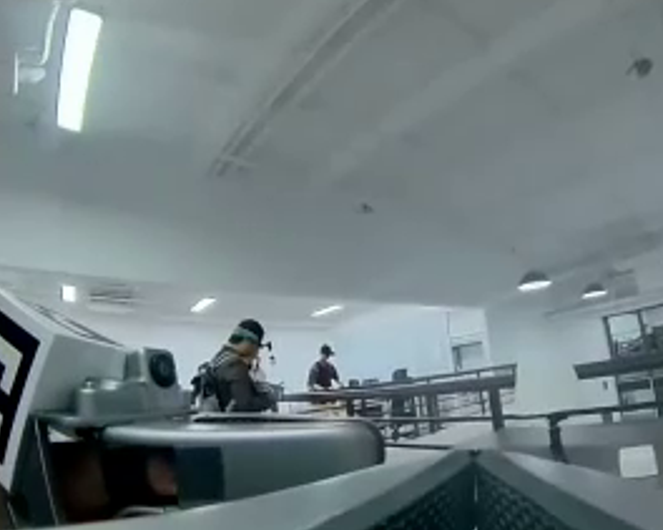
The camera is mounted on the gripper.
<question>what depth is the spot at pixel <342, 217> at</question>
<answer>about 536.4 cm</answer>
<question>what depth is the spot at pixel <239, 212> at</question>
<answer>about 511.2 cm</answer>
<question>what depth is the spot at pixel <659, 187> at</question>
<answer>about 413.9 cm</answer>
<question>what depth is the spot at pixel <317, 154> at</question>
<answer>about 437.5 cm</answer>
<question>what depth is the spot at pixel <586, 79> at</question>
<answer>about 283.9 cm</answer>
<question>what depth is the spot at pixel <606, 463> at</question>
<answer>about 85.3 cm</answer>
